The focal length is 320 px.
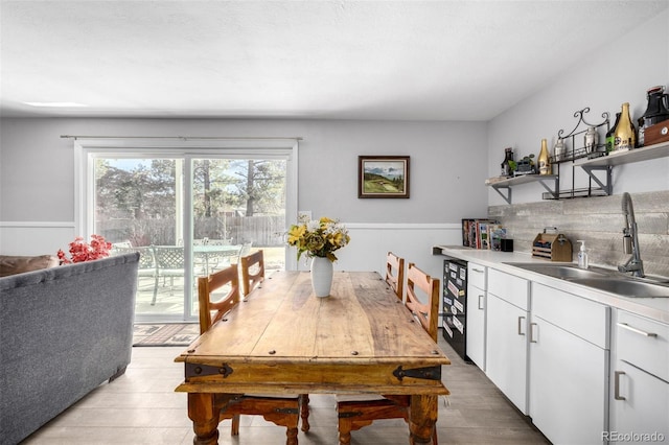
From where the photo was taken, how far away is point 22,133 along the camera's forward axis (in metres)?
3.71

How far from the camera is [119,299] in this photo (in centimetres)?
244

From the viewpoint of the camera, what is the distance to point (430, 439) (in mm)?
1075

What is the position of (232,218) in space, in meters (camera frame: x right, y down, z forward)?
(-1.21, -0.04, 3.85)

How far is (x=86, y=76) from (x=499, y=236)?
3904mm

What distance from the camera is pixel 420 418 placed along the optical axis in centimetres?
106

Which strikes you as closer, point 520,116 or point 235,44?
point 235,44

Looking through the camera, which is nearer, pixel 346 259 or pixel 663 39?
pixel 663 39

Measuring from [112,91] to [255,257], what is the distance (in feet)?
6.84

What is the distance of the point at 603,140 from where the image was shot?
2133 mm

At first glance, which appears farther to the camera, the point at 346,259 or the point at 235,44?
the point at 346,259

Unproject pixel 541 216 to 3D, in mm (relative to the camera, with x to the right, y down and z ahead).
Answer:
(1764, -49, 2754)

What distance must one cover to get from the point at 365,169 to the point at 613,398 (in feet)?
9.33

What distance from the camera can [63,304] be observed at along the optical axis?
1.95 meters

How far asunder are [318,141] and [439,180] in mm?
1471

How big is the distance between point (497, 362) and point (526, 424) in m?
0.39

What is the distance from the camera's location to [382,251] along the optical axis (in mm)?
3744

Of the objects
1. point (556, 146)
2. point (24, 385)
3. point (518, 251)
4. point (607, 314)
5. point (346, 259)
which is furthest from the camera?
point (346, 259)

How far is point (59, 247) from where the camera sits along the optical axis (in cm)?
372

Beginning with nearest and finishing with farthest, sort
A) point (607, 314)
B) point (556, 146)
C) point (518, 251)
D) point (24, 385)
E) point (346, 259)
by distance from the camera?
point (607, 314)
point (24, 385)
point (556, 146)
point (518, 251)
point (346, 259)

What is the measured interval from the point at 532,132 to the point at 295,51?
7.19ft

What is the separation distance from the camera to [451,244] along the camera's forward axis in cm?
374

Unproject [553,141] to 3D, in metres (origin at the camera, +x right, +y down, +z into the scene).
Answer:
(1.78, -0.66, 2.63)
